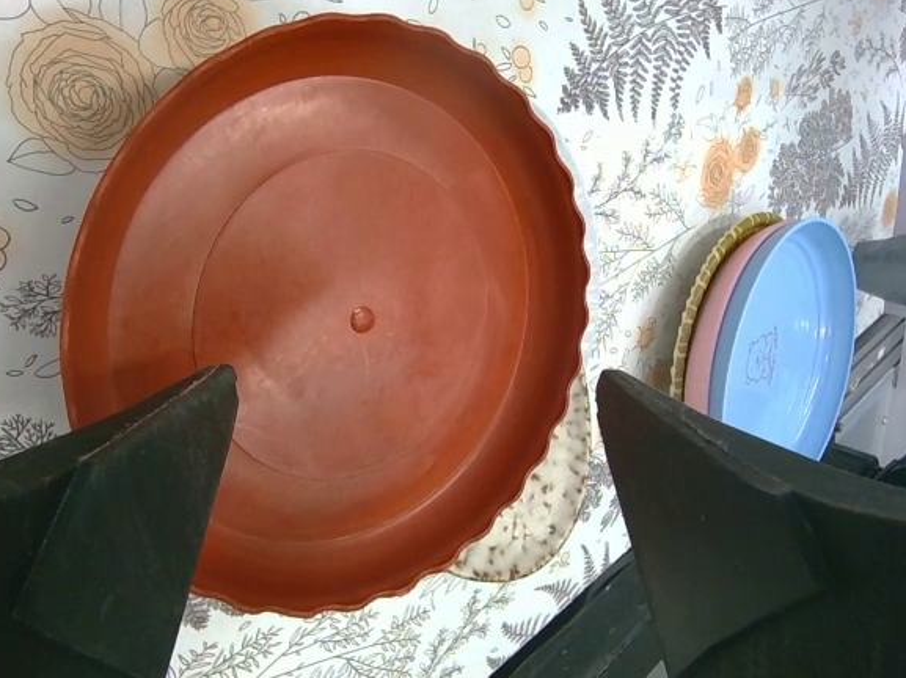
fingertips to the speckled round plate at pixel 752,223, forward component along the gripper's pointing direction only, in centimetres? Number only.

20.9

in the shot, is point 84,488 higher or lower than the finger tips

lower

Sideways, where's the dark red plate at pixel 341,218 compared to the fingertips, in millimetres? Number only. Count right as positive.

-23

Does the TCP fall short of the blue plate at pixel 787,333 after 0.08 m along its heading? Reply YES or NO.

YES

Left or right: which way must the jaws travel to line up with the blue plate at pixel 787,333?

right

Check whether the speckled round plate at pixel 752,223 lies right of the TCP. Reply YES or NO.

YES

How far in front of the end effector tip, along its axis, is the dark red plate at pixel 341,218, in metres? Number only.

0.059

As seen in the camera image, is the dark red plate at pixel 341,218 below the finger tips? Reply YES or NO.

NO

